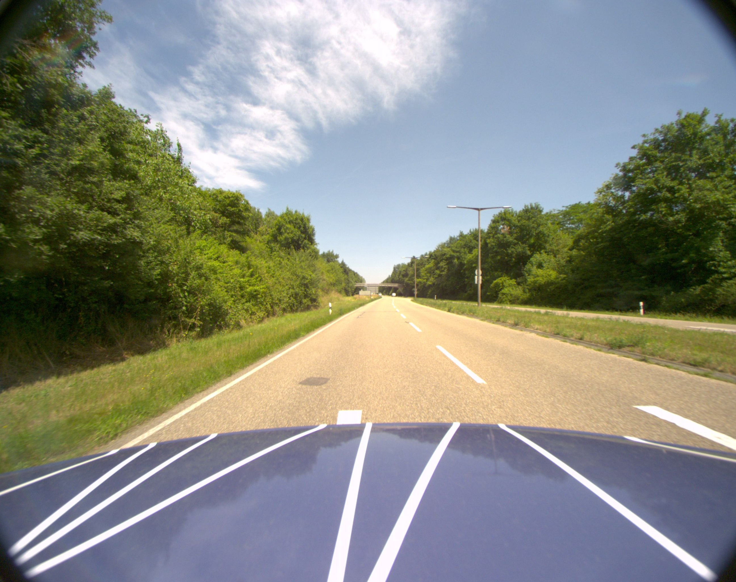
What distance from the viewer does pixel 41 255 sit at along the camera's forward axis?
4.71m

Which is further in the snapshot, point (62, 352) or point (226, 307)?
point (226, 307)

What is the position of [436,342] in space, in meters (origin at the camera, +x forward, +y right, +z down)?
(8.72, 2.27, 1.63)

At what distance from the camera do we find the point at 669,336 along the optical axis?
312 inches

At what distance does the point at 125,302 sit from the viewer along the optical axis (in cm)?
843

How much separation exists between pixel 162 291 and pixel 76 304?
2.38 metres

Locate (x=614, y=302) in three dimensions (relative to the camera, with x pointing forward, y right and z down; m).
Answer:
(23.06, 21.91, 0.78)

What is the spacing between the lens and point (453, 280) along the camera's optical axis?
192 feet

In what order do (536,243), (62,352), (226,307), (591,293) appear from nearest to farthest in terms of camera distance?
(62,352) < (226,307) < (591,293) < (536,243)

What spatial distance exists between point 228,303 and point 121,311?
4667 millimetres

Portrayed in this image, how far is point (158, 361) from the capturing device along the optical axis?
6.59 meters

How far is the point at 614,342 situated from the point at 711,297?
60.8 ft

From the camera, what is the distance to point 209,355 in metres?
6.85

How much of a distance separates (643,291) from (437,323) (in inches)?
765

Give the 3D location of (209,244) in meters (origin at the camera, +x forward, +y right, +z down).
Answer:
(13.70, -8.50, -2.60)

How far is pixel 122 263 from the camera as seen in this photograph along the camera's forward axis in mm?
6879

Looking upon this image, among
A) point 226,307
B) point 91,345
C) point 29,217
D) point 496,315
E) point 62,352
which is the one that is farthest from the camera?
point 496,315

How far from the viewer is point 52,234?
4.73 metres

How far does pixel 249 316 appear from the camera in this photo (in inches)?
583

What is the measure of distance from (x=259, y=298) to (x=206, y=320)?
17.0 feet

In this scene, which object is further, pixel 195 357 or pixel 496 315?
pixel 496 315

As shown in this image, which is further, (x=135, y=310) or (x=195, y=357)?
(x=135, y=310)

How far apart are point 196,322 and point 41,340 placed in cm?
407
